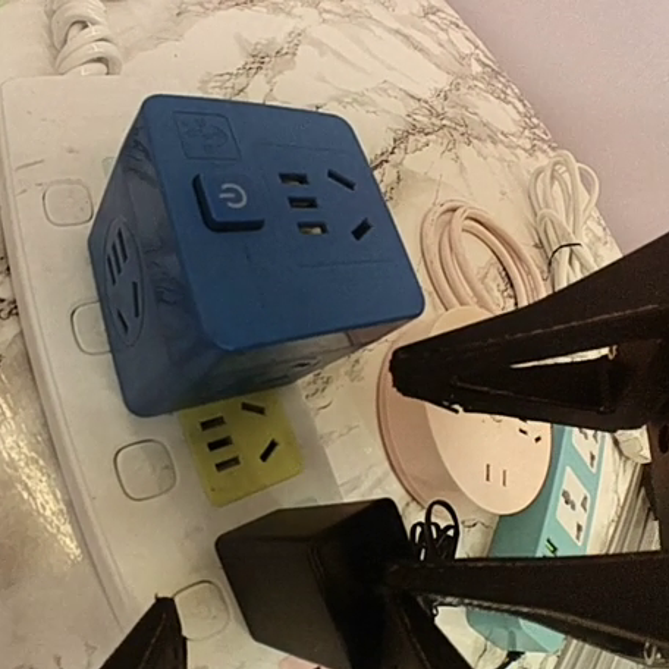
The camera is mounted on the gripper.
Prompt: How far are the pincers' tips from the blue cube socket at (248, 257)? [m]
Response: 0.073 m from the fingertips.

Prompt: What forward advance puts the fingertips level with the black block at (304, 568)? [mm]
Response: 6 mm or so.

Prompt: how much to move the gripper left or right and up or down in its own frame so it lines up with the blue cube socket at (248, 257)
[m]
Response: You'd move 0.007 m left and 0.067 m up.

